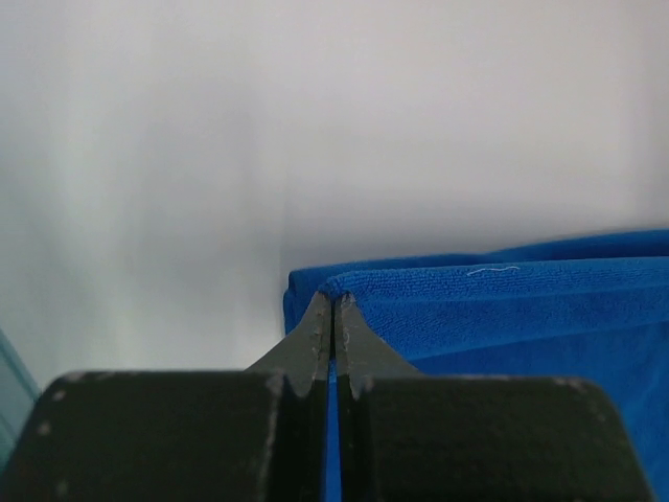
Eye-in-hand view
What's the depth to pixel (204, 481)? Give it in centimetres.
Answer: 2.9 cm
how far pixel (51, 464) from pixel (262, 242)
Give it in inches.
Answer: 7.2 in
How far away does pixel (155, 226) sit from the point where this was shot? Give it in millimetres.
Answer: 198 mm
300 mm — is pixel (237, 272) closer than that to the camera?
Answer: yes
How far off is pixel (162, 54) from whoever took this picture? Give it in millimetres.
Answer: 207 mm
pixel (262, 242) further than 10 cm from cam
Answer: yes
